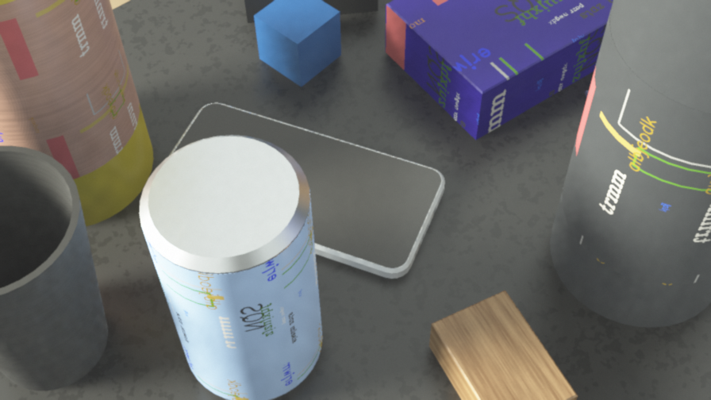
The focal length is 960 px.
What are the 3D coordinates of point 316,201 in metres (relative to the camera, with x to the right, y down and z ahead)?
(-0.021, 0.001, 0.506)

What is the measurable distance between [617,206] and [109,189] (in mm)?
255

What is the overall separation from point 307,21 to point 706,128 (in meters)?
0.263

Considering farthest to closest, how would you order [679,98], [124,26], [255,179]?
[124,26], [255,179], [679,98]

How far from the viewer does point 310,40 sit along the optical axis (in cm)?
54.5

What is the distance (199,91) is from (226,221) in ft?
0.726

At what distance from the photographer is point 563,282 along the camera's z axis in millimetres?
483

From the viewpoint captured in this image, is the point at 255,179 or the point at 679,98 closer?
the point at 679,98

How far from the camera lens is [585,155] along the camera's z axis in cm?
41.7

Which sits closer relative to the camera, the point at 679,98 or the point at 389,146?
the point at 679,98

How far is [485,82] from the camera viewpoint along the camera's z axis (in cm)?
51.2

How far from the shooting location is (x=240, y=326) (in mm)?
385

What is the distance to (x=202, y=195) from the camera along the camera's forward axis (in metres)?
0.367

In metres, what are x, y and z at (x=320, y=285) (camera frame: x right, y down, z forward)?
(-0.018, 0.043, 0.485)

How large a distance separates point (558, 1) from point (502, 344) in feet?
0.711

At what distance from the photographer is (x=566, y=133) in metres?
0.542

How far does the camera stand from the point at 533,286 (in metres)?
0.483
